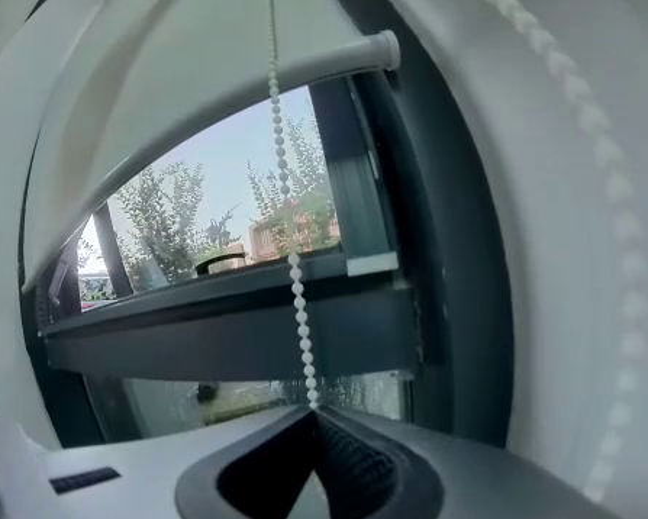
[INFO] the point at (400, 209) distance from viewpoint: 14.2 centimeters
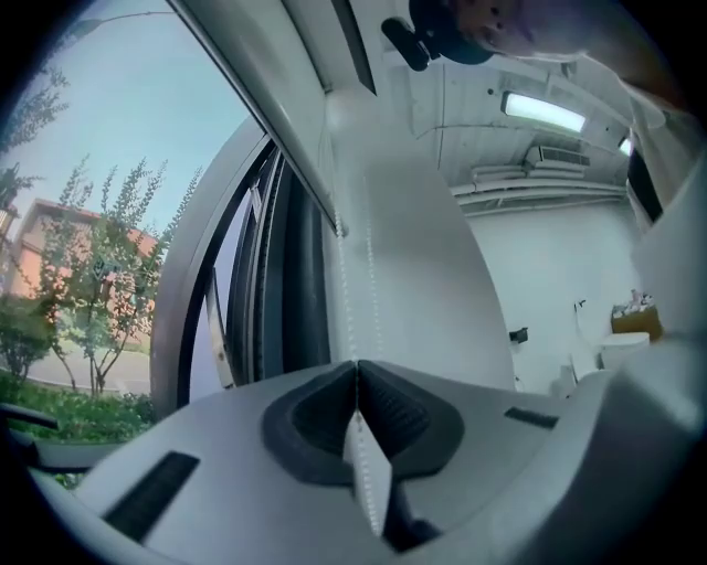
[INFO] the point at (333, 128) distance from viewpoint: 39.6 centimeters
